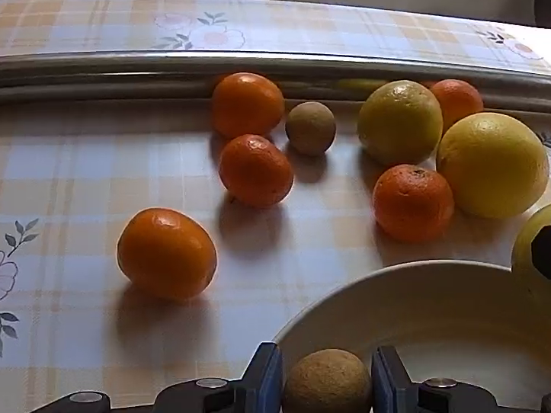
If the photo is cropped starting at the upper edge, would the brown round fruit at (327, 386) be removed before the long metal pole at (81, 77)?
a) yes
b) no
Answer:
b)
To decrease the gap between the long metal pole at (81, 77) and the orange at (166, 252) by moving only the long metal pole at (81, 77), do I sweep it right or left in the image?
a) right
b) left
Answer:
a)
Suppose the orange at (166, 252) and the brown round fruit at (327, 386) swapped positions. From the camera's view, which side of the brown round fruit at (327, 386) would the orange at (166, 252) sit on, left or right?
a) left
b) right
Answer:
b)
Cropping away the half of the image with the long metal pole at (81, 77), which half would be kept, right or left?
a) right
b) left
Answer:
a)
